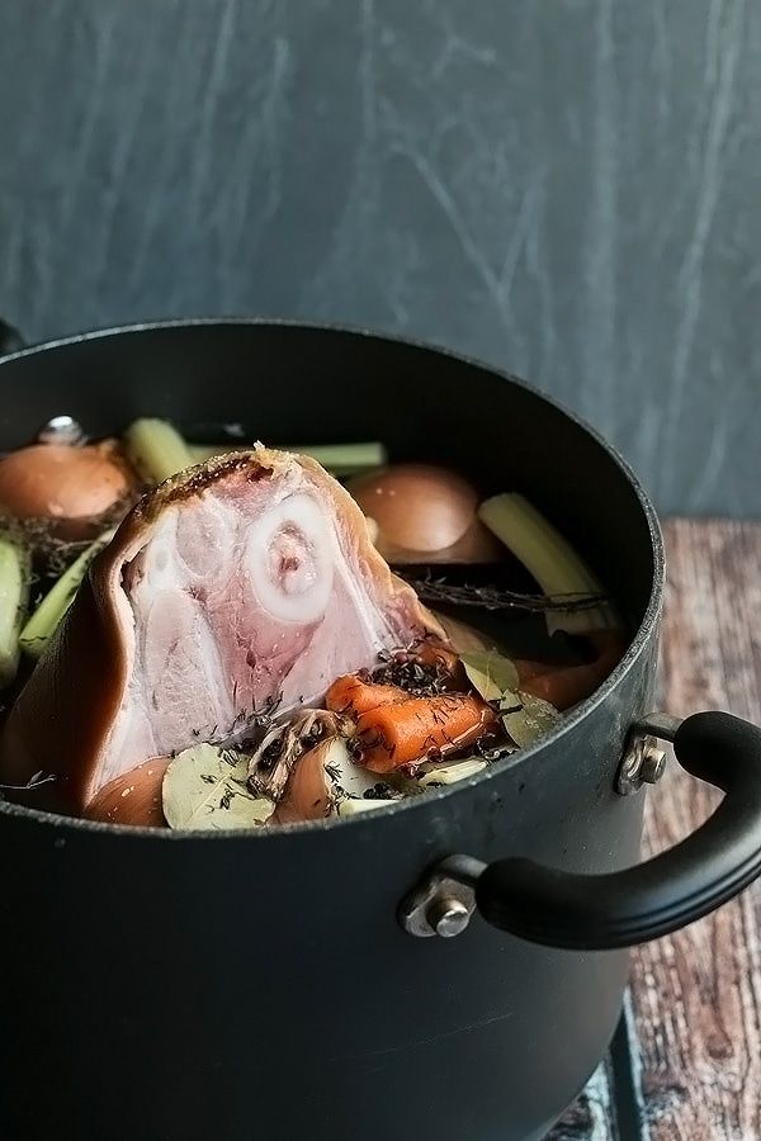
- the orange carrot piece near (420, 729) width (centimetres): 2.0
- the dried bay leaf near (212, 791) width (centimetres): 2.7
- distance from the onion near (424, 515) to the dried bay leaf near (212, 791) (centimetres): 19.1
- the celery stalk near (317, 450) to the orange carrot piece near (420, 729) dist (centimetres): 20.1
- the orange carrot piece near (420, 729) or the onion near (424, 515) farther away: onion
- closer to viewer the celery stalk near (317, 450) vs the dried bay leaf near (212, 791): dried bay leaf
